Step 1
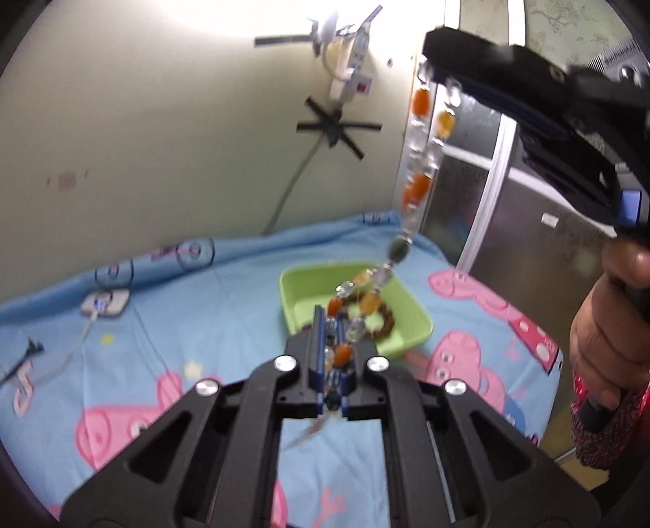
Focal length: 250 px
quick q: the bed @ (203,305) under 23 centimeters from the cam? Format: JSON {"estimate": false}
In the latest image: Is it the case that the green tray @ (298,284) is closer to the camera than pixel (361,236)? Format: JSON {"estimate": true}
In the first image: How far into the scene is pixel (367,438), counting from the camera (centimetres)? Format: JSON {"estimate_cm": 20.6}
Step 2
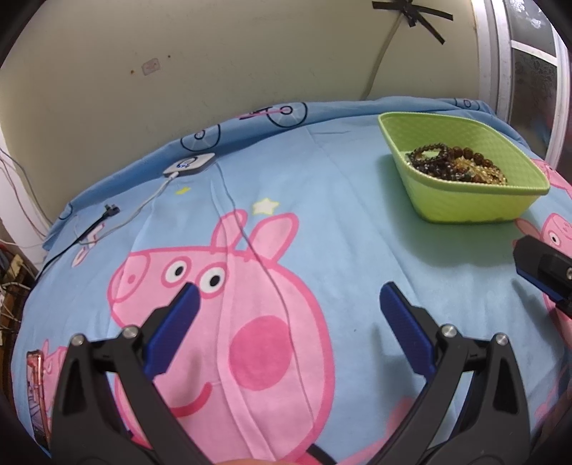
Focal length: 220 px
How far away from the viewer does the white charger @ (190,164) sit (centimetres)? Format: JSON {"estimate_cm": 33.3}
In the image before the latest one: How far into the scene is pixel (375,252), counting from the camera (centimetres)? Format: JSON {"estimate_cm": 54.2}
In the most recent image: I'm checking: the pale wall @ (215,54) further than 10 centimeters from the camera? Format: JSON {"estimate": true}
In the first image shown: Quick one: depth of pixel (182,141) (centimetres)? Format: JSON {"estimate_cm": 31.0}
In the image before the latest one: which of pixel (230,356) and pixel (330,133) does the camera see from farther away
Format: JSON {"estimate": "pixel (330,133)"}
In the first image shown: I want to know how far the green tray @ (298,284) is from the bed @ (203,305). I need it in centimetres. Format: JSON {"estimate_cm": 15.1}
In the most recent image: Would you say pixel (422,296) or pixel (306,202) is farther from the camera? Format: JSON {"estimate": "pixel (306,202)"}
